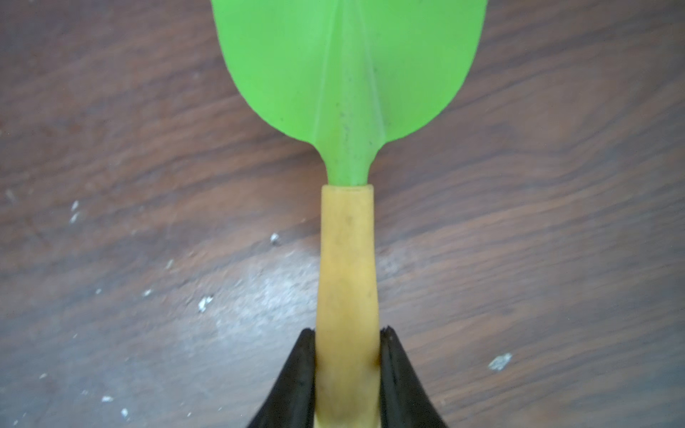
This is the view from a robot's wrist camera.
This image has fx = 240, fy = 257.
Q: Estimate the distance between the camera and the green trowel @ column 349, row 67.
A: Roughly 76 millimetres.
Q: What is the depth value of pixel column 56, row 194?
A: 110 millimetres.
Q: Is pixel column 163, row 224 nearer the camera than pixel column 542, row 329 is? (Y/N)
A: Y
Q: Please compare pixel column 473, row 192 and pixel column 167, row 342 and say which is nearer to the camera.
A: Pixel column 473, row 192 is in front.
